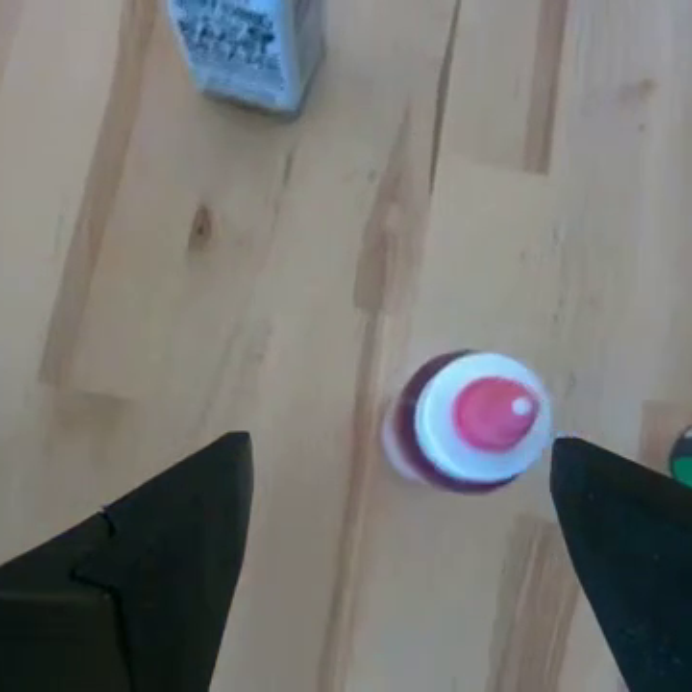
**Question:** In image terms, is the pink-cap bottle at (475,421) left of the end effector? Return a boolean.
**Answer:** False

